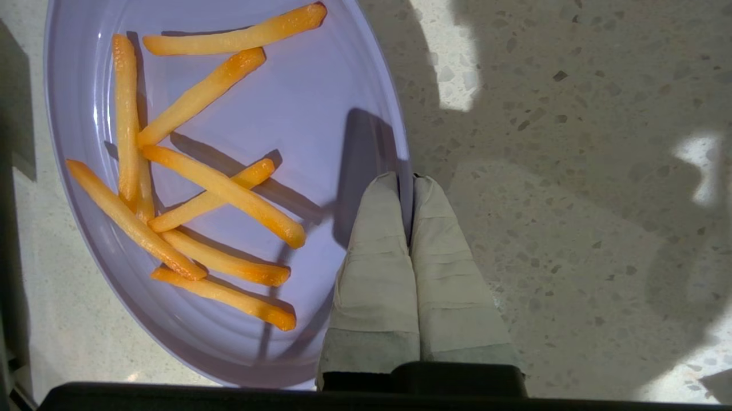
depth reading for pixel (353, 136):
15.2 cm
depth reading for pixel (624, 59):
11.8 cm
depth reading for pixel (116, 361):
31.8 cm
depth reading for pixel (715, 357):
12.8 cm
